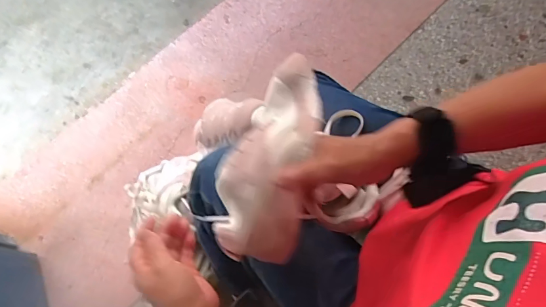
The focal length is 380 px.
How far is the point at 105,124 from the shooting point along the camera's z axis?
1103mm

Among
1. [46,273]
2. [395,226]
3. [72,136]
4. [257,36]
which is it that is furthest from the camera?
[257,36]

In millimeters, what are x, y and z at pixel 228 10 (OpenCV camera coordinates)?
(-146, -467, 1278)

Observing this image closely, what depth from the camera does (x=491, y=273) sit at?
0.879 ft

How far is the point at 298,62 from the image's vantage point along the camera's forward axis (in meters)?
0.43

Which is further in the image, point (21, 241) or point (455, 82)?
point (455, 82)

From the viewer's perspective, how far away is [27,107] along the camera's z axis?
1.21m

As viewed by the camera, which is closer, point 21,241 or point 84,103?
point 21,241

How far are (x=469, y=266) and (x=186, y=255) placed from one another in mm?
293

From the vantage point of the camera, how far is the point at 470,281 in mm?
282

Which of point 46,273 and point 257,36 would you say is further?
point 257,36

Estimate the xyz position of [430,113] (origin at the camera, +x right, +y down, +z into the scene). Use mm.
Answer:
(147, -37, 360)

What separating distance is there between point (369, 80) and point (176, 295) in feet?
3.17

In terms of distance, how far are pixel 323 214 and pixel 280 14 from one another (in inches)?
36.76

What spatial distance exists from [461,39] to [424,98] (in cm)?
29.7

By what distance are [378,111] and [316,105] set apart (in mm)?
195

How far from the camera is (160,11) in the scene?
133.3cm

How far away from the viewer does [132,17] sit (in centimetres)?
134.2

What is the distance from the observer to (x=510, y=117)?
36.4 centimetres

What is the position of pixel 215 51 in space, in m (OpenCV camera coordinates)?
(-0.178, -0.316, 1.204)

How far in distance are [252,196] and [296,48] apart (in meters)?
0.91

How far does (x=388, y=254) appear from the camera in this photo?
430mm

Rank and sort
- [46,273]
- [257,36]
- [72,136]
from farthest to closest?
1. [257,36]
2. [72,136]
3. [46,273]
